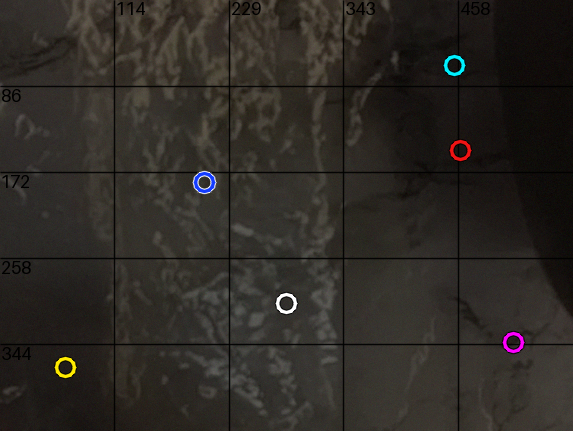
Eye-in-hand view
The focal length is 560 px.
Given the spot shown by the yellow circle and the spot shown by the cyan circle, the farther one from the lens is the spot shown by the cyan circle.
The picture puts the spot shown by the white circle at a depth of 0.09 meters.
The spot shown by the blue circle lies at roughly 0.09 meters from the camera.
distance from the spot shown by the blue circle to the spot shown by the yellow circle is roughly 0.04 meters
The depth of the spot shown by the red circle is 0.11 meters.
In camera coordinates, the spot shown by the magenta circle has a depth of 0.11 meters.
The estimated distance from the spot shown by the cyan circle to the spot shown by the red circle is 0.02 meters.
